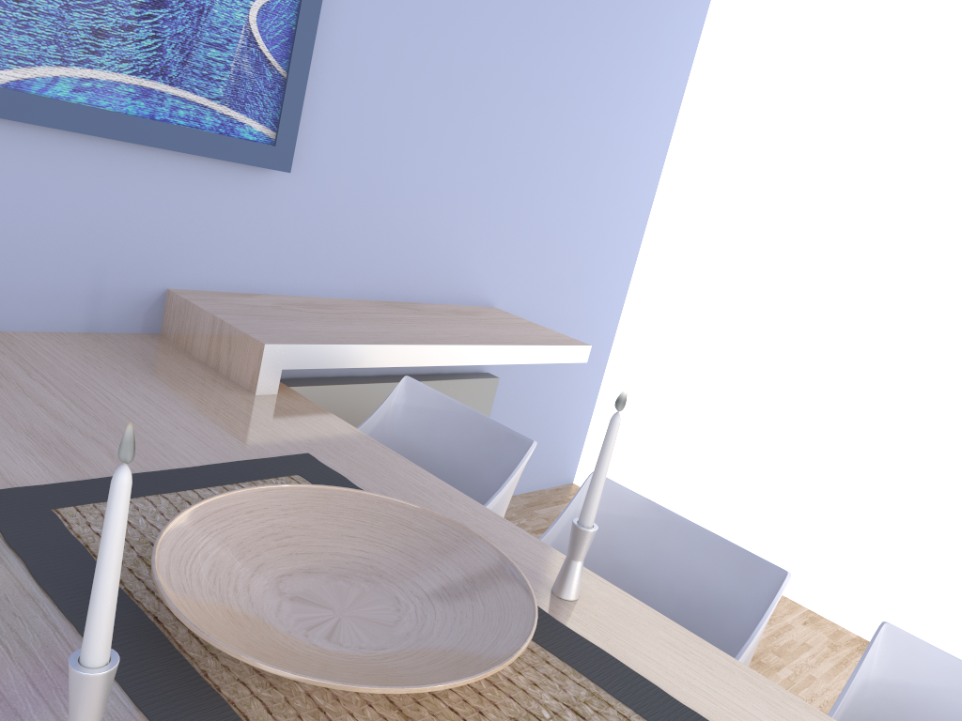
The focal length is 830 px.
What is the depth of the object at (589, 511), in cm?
129.2
